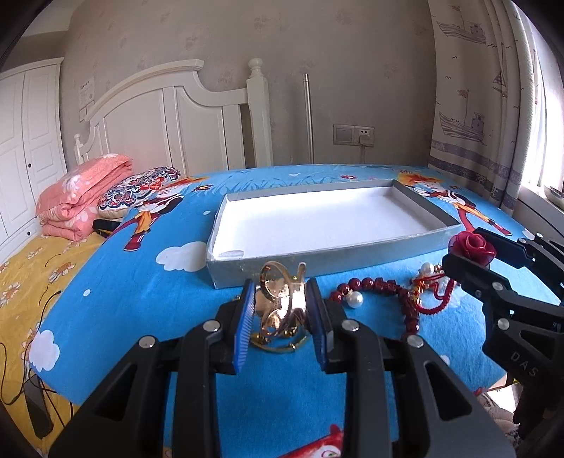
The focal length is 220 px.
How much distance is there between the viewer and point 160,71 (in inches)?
27.86

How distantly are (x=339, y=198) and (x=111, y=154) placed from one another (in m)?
1.204

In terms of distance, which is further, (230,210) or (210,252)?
(230,210)

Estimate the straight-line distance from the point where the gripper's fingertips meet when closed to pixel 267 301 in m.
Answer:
0.016

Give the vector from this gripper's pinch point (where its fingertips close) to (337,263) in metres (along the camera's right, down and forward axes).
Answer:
(0.053, -0.006, 0.065)

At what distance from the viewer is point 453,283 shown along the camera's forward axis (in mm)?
134

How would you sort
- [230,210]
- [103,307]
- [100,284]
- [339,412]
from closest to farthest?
[339,412] → [103,307] → [100,284] → [230,210]

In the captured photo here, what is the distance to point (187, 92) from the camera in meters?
0.785

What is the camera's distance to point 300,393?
0.108 meters

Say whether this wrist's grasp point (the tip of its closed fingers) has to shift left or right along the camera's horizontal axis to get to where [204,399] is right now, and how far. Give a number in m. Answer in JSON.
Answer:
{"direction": "left", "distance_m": 0.019}

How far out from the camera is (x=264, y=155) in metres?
0.868

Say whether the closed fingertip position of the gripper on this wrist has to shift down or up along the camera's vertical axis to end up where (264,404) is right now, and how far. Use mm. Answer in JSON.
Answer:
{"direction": "down", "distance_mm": 71}

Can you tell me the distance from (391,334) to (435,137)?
0.734 m

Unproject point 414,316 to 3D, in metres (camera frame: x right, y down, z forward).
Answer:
(0.104, 0.066, 0.137)

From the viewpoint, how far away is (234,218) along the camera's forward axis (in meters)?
0.299

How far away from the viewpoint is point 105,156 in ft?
2.713

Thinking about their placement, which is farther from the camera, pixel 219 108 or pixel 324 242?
pixel 219 108

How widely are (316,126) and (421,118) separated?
1.570 ft

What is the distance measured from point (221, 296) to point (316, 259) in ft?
0.301

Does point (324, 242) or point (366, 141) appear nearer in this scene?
point (324, 242)

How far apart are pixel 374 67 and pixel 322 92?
0.266 m

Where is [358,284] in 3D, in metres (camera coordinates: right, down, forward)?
(0.067, 0.045, 0.177)

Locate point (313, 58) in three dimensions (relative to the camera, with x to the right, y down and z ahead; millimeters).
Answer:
(132, -718, 683)

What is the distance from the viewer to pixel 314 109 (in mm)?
795

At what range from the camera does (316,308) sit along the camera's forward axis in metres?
0.087

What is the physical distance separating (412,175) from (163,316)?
603mm

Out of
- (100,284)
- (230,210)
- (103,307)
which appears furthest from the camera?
(230,210)
